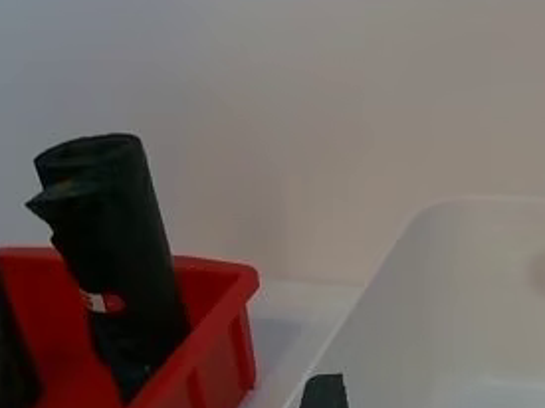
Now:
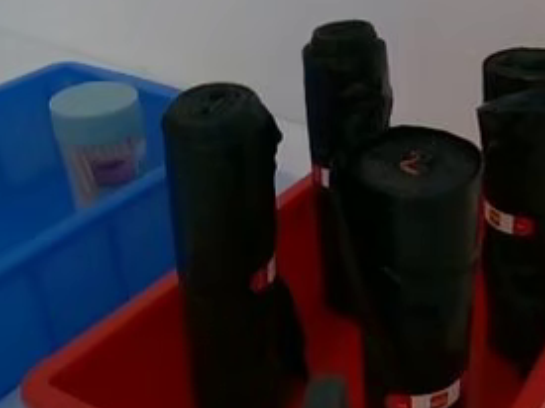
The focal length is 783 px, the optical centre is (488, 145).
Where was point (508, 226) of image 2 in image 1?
[100, 305]
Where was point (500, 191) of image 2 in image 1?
[82, 274]
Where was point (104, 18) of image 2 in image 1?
out of view
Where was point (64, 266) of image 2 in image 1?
out of view
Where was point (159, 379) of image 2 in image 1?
out of view
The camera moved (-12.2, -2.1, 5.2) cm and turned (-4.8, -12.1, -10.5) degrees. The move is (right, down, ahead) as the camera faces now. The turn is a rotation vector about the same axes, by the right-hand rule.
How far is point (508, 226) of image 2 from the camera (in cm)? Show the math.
Match in image 1: (100, 305)
Lens distortion: small
Without the rotation = (100, 305) rotated by (4.8, 12.1, 10.5) degrees = (277, 176)
Parallax in x = 277 − 508 = -231 px
Pixels from centre = 277 − 488 = -211 px
Depth = (focal length × move right − pixels from centre × move ahead) ÷ parallax = (783 × (-12.2) − (-211) × 5.2) ÷ (-231) = (-9552.6 − (-1097.2)) ÷ (-231) = -8455.4 ÷ (-231) = 36.6 cm
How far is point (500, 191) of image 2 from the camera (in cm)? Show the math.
Match in image 1: (82, 274)
Lens distortion: small
Without the rotation = (82, 274) rotated by (4.8, 12.1, 10.5) degrees = (266, 145)
Parallax in x = 266 − 500 = -234 px
Pixels from centre = 266 − 488 = -222 px
Depth = (focal length × move right − pixels from centre × move ahead) ÷ parallax = (783 × (-12.2) − (-222) × 5.2) ÷ (-234) = (-9552.6 − (-1154.4)) ÷ (-234) = -8398.2 ÷ (-234) = 35.9 cm
